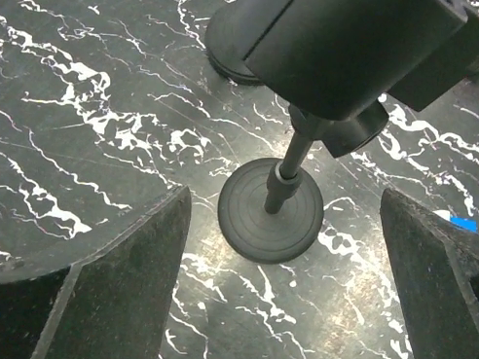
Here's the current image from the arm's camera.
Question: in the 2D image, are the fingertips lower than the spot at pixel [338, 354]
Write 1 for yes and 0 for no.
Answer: 0.

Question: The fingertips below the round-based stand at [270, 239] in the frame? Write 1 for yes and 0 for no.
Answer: 0.

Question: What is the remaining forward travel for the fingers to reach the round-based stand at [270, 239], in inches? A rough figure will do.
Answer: 4in from the fingertips.

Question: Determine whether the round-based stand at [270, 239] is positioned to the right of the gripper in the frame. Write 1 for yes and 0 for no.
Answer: 0

